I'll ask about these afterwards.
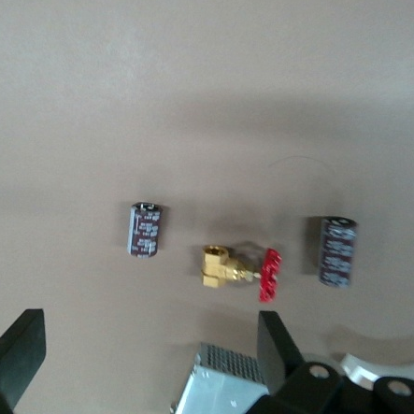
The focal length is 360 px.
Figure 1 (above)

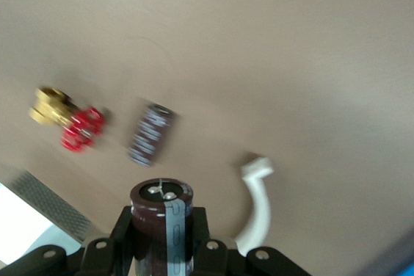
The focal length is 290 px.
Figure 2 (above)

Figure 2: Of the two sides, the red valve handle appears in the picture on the left.
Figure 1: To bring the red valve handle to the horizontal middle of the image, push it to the left.
